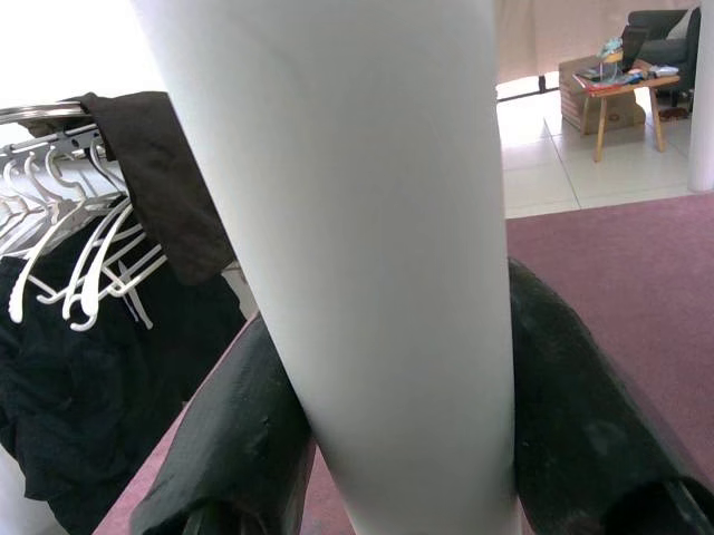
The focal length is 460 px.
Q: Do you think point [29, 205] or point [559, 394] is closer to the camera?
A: point [559, 394]
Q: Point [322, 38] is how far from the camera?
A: about 5.0 cm
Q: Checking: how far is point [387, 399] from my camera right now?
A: about 5.8 cm
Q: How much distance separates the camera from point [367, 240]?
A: about 5.2 cm
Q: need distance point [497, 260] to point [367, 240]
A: about 1.7 cm
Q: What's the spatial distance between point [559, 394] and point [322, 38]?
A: about 5.1 cm
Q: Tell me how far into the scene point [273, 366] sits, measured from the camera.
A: about 6.6 cm
